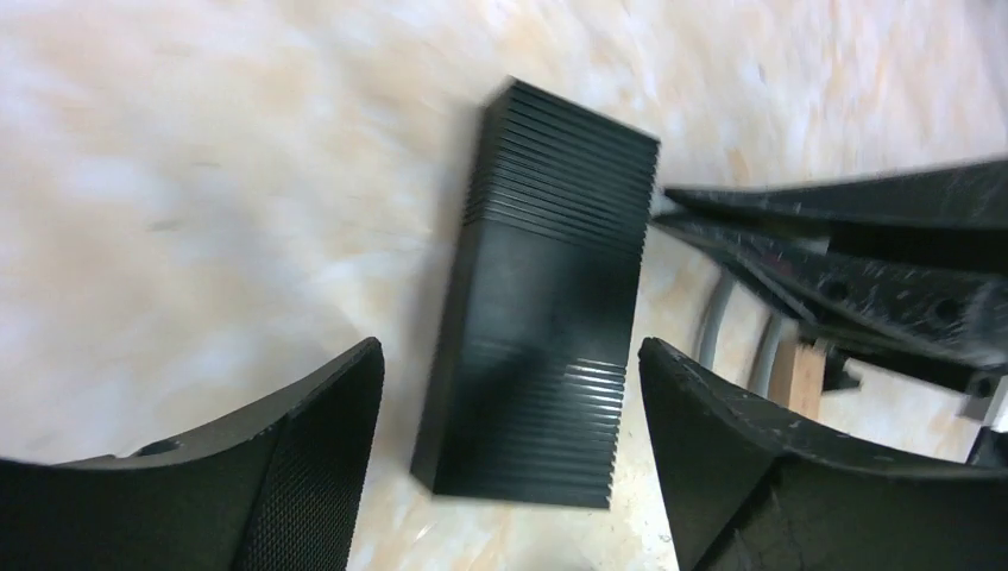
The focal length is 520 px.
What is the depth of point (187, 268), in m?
0.152
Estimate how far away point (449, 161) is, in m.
0.192
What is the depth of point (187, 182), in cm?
15.3
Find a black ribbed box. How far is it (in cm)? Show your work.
Position in the image: (520, 425)
Endpoints: (508, 499), (563, 100)
Size in pixels = √((563 − 508)² + (499 − 100)²) = 403 px
Real size ≈ 13.8 cm
Distance from the camera = focal length × real size / size in pixels = 520 × 13.8 / 403 = 17.8 cm
